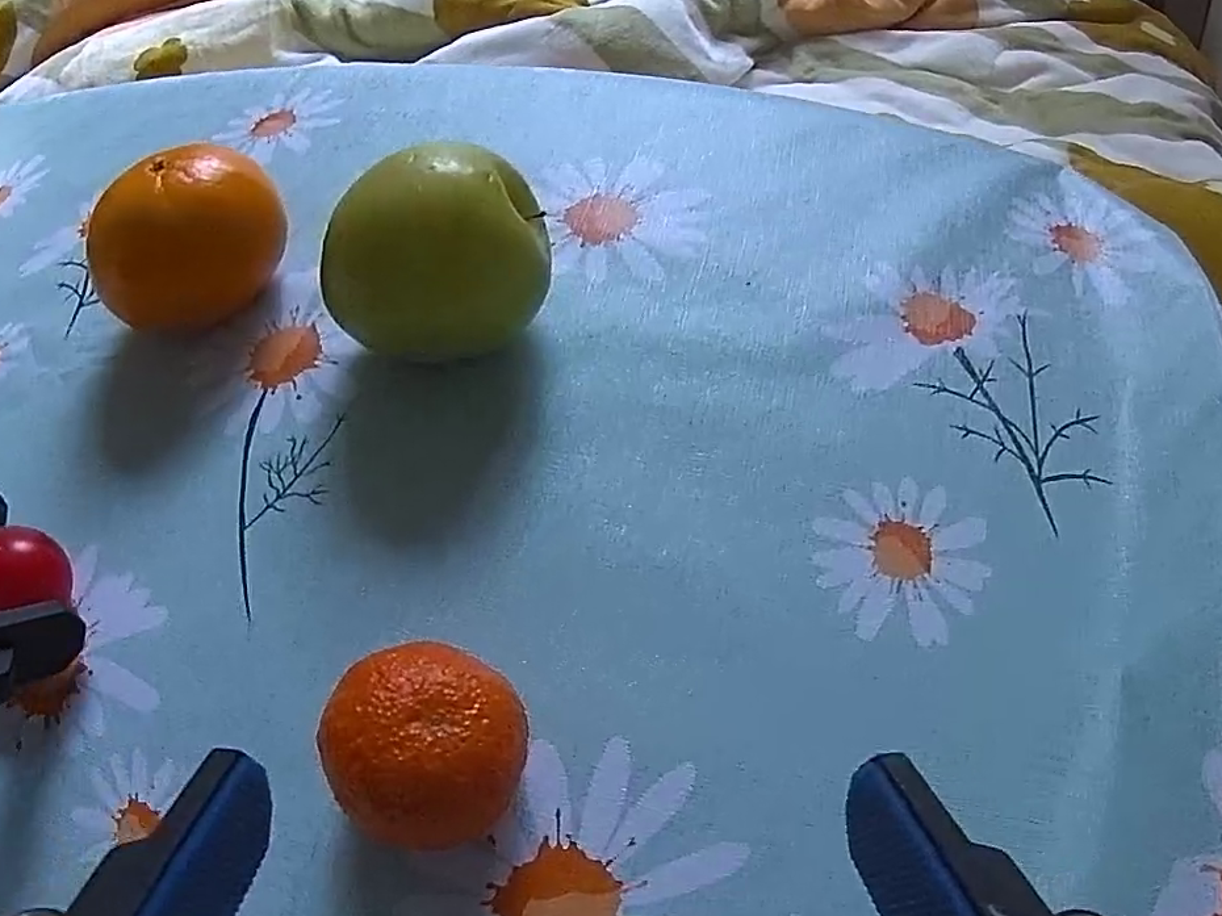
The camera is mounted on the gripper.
Operator: Suppose the cherry tomato at pixel (13, 567) stays put and the orange at pixel (422, 732) gets nudged away from it. Seen from the camera, does the orange at pixel (422, 732) slide left or right? Format: JSON
Robot: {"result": "right"}
Operator: If the orange at pixel (422, 732) shifted slightly left in the frame, would the horizontal distance between the orange at pixel (422, 732) and the cherry tomato at pixel (13, 567) shrink? Format: JSON
Robot: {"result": "yes"}
